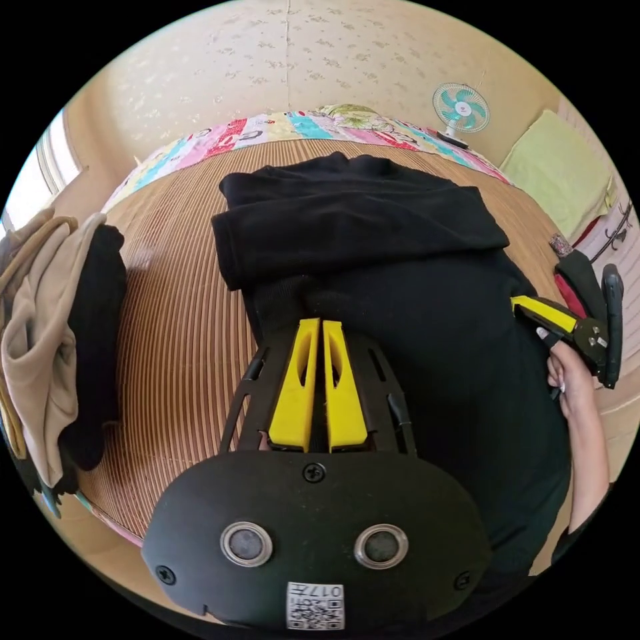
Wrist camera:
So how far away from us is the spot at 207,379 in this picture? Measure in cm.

Depth: 15 centimeters.

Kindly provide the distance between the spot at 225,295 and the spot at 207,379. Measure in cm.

Looks like 9 centimeters.

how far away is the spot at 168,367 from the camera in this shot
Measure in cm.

16 centimeters or so.

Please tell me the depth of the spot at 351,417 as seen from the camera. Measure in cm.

Somewhere near 7 centimeters.

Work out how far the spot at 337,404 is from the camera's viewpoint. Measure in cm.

Somewhere near 7 centimeters.

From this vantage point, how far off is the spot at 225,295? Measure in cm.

The camera is 19 centimeters from the spot at 225,295.

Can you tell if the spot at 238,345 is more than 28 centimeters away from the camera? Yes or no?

No.

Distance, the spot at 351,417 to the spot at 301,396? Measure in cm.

About 2 centimeters, straight-line.

